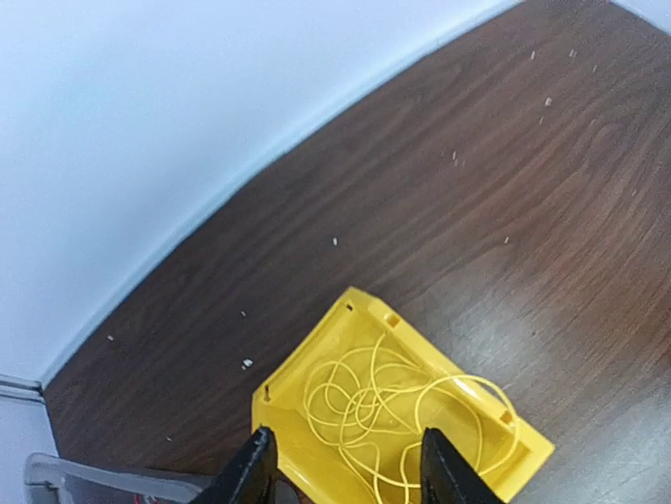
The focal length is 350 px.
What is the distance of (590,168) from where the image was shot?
0.918 ft

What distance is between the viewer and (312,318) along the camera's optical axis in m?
0.307

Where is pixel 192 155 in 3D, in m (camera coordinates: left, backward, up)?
(0.168, -0.352, 0.118)

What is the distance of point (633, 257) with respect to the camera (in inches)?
9.48

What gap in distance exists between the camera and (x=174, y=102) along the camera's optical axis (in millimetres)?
295

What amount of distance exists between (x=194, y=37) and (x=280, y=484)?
0.401 m

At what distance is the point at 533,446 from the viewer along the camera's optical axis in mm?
158

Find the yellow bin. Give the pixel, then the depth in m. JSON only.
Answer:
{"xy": [305, 344], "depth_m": 0.267}

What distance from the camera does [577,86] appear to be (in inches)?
12.40

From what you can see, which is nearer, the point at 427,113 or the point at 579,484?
the point at 579,484

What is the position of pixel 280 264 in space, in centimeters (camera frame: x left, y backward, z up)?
(6.2, -33.7, -0.1)

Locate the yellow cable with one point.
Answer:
(389, 410)

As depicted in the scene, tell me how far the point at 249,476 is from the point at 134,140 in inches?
13.42

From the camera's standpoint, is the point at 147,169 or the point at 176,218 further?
the point at 176,218

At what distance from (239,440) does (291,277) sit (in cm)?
16.1

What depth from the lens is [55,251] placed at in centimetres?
31.0

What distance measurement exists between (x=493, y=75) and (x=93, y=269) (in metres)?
0.539

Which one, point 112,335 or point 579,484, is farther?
point 112,335

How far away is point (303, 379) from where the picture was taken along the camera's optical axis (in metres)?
0.255
